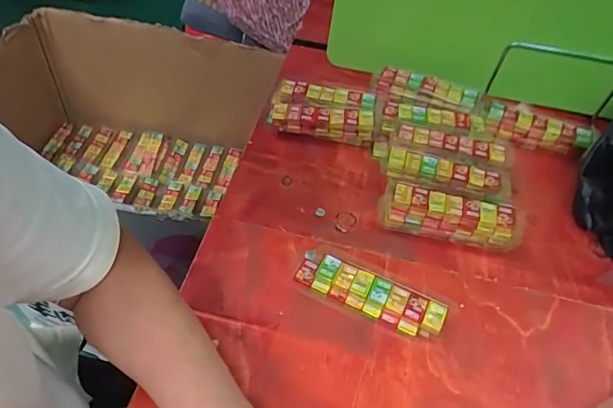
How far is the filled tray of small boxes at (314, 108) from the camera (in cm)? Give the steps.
Opposite edges: (270, 102), (376, 121)
Physical size ≈ 13.3 cm
Size in the image = √((376 - 270)² + (121 - 102)²) = 108 px
Focal length ≈ 460 px
Depth = focal length × physical size / size in the image = 460 × 13.3 / 108 = 56.6 cm
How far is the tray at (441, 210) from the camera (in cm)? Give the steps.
Opposite edges: (379, 201), (519, 232)
Physical size ≈ 15.0 cm
Size in the image = √((519 - 379)² + (232 - 201)²) = 143 px
Depth = focal length × physical size / size in the image = 460 × 15.0 / 143 = 48.3 cm
